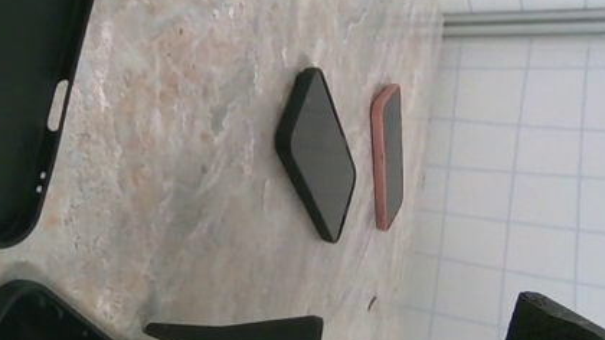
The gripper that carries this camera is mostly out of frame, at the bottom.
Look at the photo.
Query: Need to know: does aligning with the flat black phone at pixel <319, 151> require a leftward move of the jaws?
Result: no
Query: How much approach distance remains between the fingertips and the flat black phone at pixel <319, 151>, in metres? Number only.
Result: 0.291
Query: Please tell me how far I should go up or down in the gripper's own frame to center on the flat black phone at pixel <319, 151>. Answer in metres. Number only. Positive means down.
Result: 0.130
